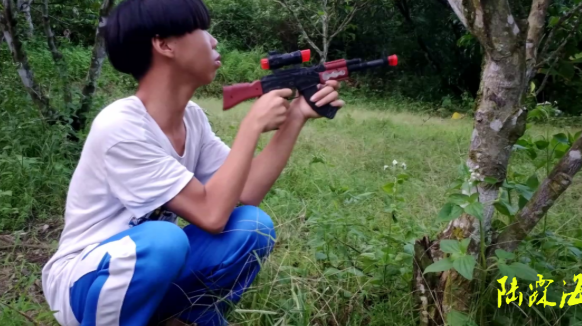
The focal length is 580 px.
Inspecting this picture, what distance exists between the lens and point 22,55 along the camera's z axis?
3.70m

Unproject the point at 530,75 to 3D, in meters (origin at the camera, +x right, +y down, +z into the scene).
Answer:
(0.68, -0.25, 1.68)

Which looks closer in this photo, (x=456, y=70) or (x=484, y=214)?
(x=484, y=214)

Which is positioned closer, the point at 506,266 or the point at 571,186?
the point at 506,266

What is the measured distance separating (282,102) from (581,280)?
94cm

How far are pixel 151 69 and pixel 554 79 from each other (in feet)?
26.0

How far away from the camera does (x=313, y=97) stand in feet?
5.33

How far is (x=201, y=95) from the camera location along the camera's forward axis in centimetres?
964

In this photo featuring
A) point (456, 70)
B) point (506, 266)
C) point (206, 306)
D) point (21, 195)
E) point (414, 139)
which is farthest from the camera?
point (456, 70)

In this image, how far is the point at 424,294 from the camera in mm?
1600

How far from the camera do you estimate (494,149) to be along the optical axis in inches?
60.3

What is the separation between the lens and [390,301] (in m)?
1.69

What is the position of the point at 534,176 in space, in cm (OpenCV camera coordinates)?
(72, 4, 174)

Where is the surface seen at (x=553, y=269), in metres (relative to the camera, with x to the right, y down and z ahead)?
(0.75, 0.30, 1.70)

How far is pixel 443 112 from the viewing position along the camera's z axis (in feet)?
29.5

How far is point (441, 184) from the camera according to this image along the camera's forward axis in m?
3.54

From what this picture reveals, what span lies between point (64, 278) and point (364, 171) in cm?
257

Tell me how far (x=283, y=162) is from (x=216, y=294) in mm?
447

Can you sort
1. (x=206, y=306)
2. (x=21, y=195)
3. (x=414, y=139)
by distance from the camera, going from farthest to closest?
(x=414, y=139), (x=21, y=195), (x=206, y=306)

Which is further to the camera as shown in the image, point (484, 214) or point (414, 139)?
point (414, 139)

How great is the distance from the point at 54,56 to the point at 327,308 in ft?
10.3

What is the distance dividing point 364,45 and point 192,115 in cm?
1063

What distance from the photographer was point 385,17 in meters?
11.5
